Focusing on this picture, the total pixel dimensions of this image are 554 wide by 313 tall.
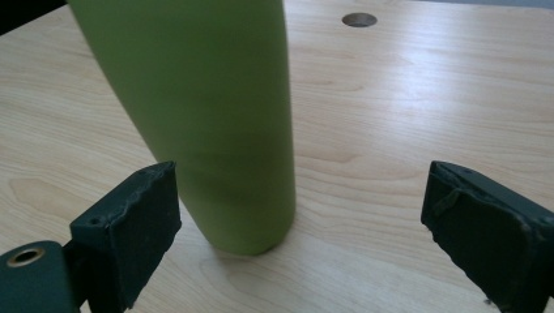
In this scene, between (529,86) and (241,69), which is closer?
(241,69)

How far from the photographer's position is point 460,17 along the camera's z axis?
38.5 cm

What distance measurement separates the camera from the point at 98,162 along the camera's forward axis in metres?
0.26

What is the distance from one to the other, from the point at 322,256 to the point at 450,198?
0.12 metres

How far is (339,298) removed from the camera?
0.17 m

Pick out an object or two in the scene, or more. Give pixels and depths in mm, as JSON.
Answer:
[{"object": "bottle", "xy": [209, 118], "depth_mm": 111}]

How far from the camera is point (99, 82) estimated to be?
35.3 cm

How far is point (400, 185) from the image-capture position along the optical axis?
219 mm

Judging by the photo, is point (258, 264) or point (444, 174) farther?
point (258, 264)

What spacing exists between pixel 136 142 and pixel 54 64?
0.24m

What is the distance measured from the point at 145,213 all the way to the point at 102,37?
0.205ft

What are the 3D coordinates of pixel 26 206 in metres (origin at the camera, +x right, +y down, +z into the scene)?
(-0.209, 0.042, 0.236)

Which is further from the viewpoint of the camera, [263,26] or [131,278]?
[263,26]

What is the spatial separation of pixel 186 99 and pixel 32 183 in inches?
9.53

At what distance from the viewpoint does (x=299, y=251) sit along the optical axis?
192 millimetres

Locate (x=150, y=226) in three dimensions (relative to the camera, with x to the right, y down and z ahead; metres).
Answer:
(-0.034, 0.019, 0.076)

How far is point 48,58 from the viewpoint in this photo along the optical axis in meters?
0.41

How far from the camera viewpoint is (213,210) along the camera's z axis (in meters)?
0.16
